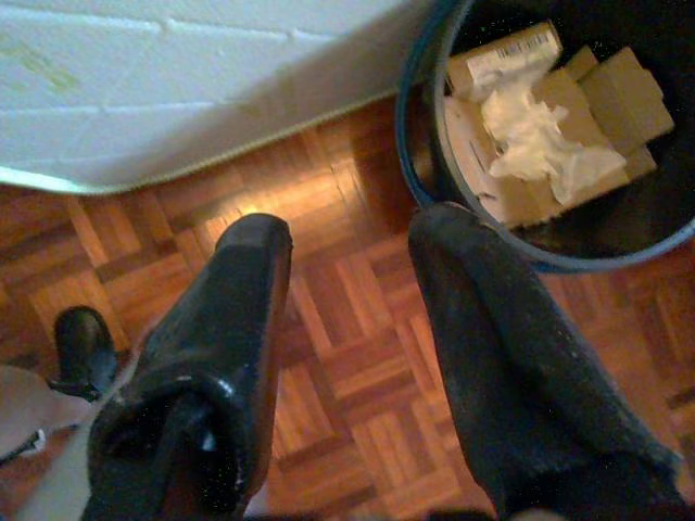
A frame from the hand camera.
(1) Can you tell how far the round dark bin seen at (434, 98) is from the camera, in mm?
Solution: 376
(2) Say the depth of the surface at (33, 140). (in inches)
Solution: 14.1
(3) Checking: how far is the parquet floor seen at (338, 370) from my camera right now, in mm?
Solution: 675
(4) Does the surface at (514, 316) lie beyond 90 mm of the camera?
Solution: no
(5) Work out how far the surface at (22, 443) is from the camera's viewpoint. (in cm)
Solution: 39.4
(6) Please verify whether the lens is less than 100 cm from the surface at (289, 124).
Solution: yes
